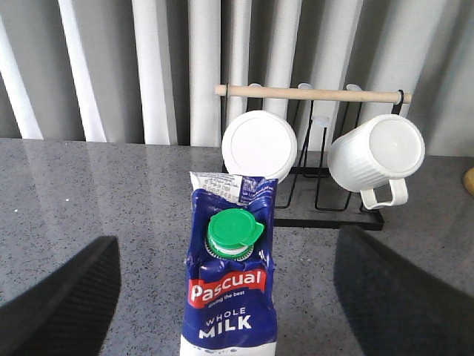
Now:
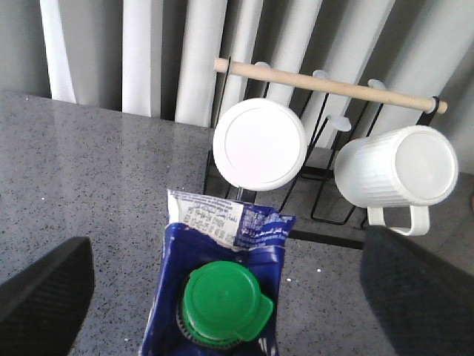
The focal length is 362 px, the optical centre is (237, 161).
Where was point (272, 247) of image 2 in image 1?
[263, 198]
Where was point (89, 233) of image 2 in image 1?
[132, 241]
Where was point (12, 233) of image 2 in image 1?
[72, 247]
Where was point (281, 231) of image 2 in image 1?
[268, 187]
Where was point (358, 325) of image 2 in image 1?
hidden
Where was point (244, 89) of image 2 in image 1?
[245, 109]
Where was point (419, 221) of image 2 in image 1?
[398, 193]
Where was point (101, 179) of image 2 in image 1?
[136, 199]
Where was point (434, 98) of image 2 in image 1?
[399, 91]
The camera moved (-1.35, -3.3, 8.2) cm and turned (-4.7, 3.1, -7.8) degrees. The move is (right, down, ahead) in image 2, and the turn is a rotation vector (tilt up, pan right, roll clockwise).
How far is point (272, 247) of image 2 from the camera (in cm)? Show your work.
Match in image 1: (263, 198)
Lens distortion: small
With the camera's turn undone = (263, 198) rotated by (4.7, -3.1, 7.8) degrees = (240, 170)
Disparity in y = 170 - 247 = -77 px
Pixels from centre = 170 - 161 = 9 px
Depth = (focal length * move down - pixels from centre * move ahead) / disparity = (362 * (-3.3) - 9 * 8.2) / (-77) = (-1194.6 - 73.8) / (-77) = -1268.4 / (-77) = 16.5 cm
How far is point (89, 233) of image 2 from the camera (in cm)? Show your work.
Match in image 1: (132, 241)
Lens distortion: small
With the camera's turn undone = (132, 241) rotated by (4.7, -3.1, 7.8) degrees = (104, 195)
Disparity in y = 195 - 233 = -38 px
Pixels from centre = 195 - 161 = 34 px
Depth = (focal length * move down - pixels from centre * move ahead) / disparity = (362 * (-3.3) - 34 * 8.2) / (-38) = (-1194.6 - 278.8) / (-38) = -1473.4 / (-38) = 38.8 cm
